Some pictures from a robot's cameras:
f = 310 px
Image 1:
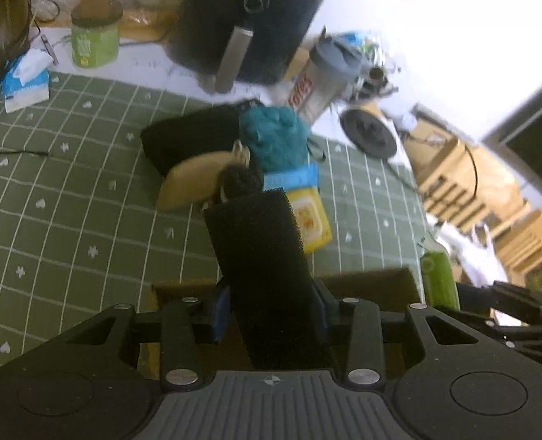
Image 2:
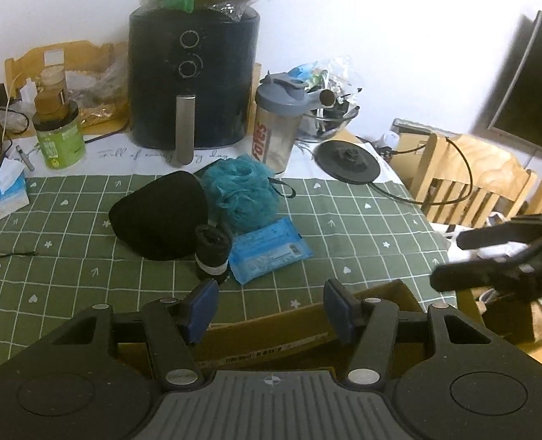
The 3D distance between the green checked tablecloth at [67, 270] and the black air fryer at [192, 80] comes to 35.4 cm.
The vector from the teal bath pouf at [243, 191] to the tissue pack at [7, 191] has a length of 41.8 cm.
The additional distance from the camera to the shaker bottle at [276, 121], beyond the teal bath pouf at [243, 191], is 6.2 cm.
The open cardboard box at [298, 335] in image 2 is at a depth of 24.3 cm.
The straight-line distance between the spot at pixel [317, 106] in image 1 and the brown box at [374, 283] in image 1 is 33.5 cm.
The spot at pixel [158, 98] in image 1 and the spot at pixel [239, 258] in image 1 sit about 44.2 cm from each other.
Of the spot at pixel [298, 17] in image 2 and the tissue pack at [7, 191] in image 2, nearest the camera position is the tissue pack at [7, 191] in image 2.
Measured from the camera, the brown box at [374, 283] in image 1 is 30.1 cm away.
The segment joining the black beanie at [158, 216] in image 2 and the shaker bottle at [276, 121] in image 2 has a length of 24.0 cm.
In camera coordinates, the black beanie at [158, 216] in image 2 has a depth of 35.5 cm.
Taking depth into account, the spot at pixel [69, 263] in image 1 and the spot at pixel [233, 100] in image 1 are 38.7 cm apart.
